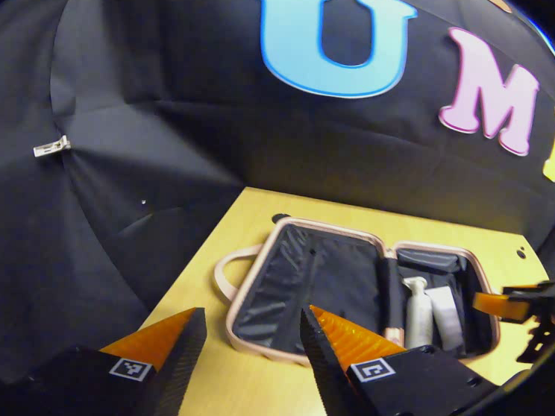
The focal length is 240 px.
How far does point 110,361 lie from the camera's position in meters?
0.057

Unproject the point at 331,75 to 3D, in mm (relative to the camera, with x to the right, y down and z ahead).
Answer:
(111, -287, 387)

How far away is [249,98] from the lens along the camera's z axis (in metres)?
0.468

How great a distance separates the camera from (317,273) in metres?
0.412

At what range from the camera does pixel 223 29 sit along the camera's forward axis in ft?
1.117

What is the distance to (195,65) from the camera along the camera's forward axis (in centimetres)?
40.9

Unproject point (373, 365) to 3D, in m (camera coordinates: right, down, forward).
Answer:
(0.039, 0.069, 0.068)

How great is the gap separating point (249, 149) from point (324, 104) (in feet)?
0.772

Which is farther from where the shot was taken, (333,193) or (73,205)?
(333,193)

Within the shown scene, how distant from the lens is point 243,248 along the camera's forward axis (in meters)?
0.501

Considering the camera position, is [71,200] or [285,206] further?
[285,206]

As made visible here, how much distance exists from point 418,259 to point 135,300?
742 millimetres

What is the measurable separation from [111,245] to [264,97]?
0.567 meters

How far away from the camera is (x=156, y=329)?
3.93 inches

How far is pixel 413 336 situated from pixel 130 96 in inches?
31.73

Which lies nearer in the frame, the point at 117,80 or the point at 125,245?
the point at 117,80

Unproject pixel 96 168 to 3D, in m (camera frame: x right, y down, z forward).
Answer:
(-0.421, -0.103, 0.435)

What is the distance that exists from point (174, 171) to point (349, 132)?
1.497ft

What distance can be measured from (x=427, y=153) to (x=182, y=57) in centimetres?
62.1

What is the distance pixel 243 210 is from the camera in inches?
25.75

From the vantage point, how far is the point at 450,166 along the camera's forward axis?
0.497 meters

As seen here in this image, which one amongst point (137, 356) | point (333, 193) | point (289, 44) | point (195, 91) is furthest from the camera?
point (333, 193)

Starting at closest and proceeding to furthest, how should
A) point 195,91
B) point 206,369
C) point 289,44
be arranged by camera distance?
1. point 206,369
2. point 289,44
3. point 195,91
